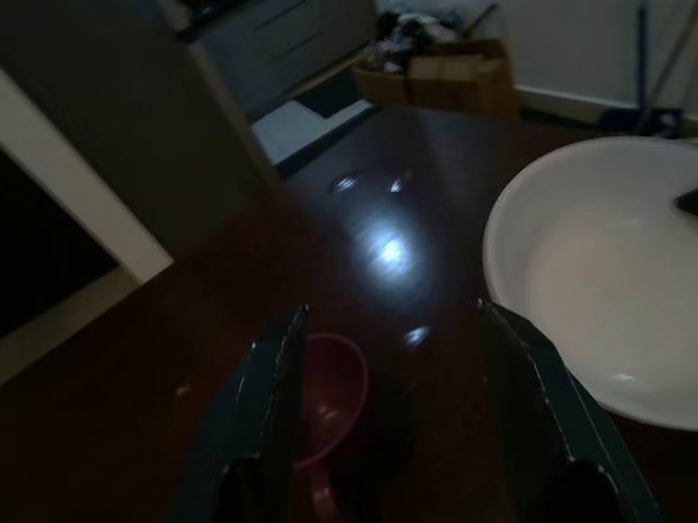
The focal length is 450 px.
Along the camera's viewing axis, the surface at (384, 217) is 48.8 cm out.
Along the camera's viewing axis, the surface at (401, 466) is 27.9 cm out.
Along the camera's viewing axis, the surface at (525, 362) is 8.2 cm out.
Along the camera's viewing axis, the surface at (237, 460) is 6.4 cm out.
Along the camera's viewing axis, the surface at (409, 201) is 49.0 cm out.
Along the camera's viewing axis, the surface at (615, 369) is 21.2 cm out.
